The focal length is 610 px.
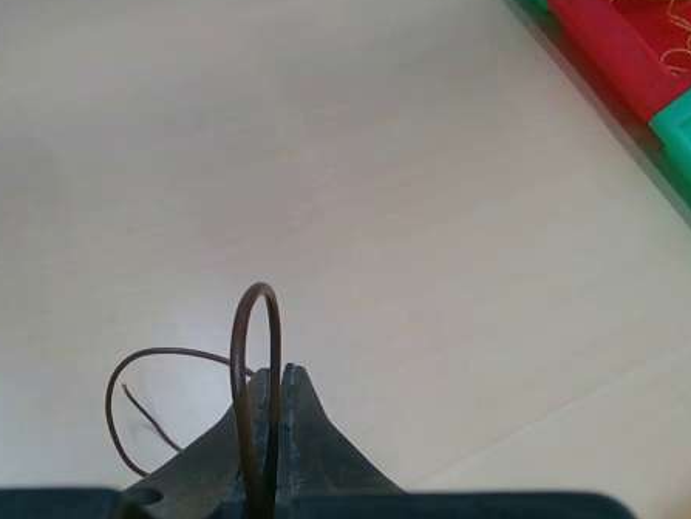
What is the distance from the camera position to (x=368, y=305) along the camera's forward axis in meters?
0.331

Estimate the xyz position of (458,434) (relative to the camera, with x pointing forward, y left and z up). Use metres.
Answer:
(0.302, -0.056, -0.087)

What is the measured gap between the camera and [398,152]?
1.285 ft

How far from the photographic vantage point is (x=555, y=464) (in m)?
0.304

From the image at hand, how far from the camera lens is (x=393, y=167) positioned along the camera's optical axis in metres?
0.384

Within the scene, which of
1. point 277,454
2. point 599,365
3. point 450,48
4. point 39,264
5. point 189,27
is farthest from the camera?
point 450,48

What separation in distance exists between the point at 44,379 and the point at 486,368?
0.222 metres

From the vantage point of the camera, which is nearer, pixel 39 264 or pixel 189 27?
pixel 39 264

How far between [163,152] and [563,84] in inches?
11.26

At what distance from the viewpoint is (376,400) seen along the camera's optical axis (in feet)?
0.994

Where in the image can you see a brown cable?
(241, 346)

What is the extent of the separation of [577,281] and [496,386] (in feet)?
0.295

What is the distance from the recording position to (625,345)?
348mm

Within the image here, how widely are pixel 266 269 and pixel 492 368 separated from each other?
13.1 cm

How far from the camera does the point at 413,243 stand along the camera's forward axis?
35.7cm

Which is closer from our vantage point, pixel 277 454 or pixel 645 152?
pixel 277 454

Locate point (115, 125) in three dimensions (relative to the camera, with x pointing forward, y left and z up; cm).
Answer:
(36.2, 13.8, 8.0)

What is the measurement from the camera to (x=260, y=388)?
0.409 ft
